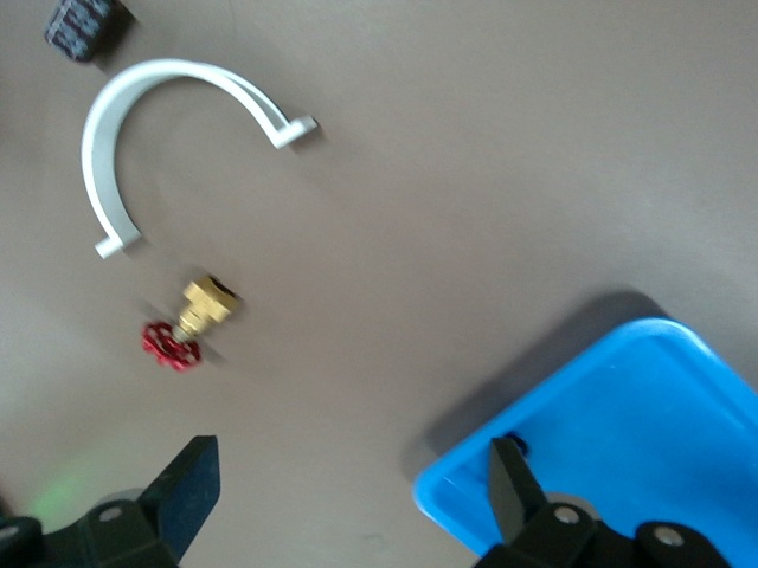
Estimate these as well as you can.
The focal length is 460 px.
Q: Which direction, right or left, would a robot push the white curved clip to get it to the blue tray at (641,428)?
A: right
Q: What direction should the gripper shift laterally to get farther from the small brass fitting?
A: right
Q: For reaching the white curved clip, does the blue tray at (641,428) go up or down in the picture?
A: up
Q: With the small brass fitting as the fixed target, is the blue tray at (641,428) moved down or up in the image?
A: up
